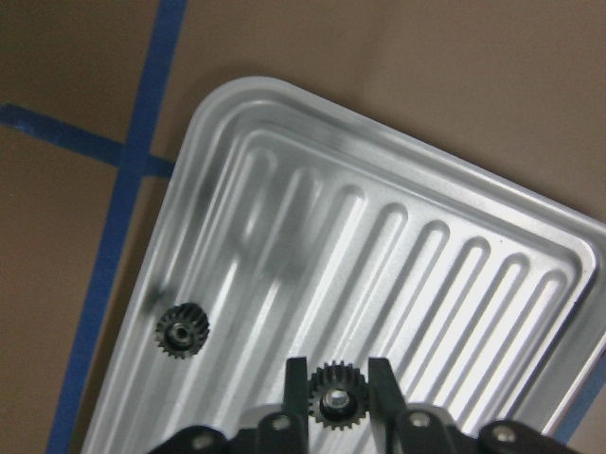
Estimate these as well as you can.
more remote of the spot at [530, 296] and the spot at [528, 27]: spot at [530, 296]
d(the spot at [282, 168], the spot at [528, 27]) (inches): 4
depth of the spot at [133, 192] (inches): 7
point-to-point distance the spot at [211, 253]–the spot at [387, 183] (inches): 3
distance from camera to the spot at [282, 168] (inches): 7
the spot at [387, 183] camera depth (inches): 7
viewer distance to the spot at [535, 305] (inches): 8
